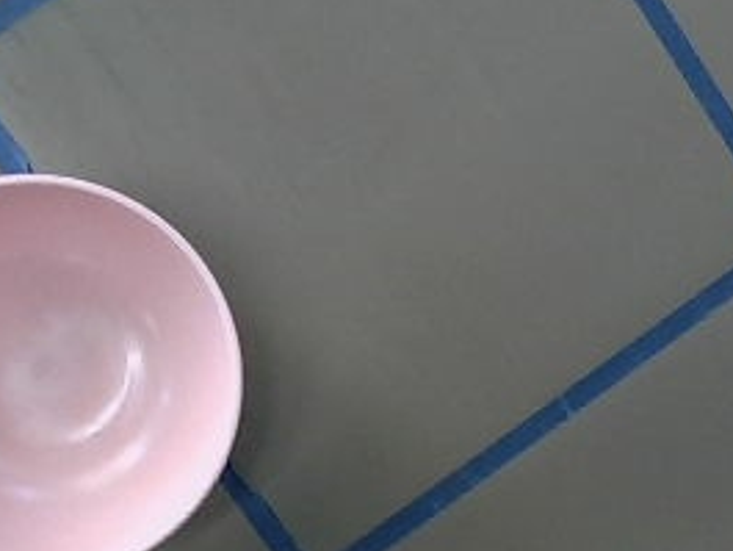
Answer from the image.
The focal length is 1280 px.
pixel <496, 197> observed depth ... 19.6 inches
pixel <325, 358>–pixel <112, 217> distance ... 4.1 inches
true distance pixel <92, 175> to pixel <156, 413> ... 3.6 inches
distance from camera to pixel <468, 336> ... 19.5 inches
range to pixel <289, 419> ... 19.1 inches
depth reading for pixel <112, 217> ... 17.0 inches
